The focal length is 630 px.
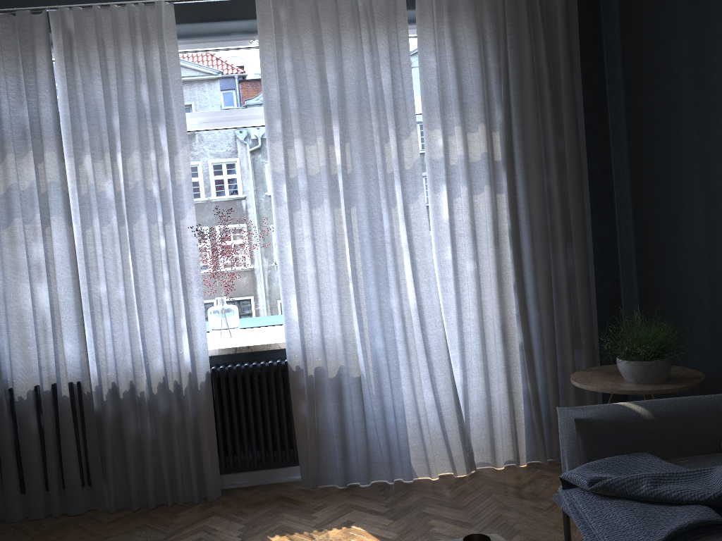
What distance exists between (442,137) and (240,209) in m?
1.30

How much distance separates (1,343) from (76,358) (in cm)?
42

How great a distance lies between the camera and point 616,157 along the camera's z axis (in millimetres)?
3760

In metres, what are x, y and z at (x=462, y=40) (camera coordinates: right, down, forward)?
(0.57, -1.35, 3.50)

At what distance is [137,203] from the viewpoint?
344 cm

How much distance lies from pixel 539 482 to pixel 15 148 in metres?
3.36

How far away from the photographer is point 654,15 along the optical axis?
10.6ft

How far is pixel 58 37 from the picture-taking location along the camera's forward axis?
339 cm

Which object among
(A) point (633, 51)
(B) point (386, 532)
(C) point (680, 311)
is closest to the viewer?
(B) point (386, 532)

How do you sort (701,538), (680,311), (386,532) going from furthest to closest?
(680,311), (386,532), (701,538)

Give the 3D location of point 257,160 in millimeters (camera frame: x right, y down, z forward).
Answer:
(-639, -741, 3870)

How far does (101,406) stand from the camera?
343cm

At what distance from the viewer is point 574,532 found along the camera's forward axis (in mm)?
2769

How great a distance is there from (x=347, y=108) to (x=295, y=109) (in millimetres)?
292

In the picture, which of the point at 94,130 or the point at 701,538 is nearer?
the point at 701,538

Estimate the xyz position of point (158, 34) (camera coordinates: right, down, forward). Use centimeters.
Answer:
(-110, -133, 338)

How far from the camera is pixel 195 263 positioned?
11.5ft

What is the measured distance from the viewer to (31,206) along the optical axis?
3428mm

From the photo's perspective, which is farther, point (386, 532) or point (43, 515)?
point (43, 515)

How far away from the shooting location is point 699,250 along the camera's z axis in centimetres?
303

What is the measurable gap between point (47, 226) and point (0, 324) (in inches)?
24.1

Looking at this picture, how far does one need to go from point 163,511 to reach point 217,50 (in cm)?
271

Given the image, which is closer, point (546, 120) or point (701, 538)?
point (701, 538)
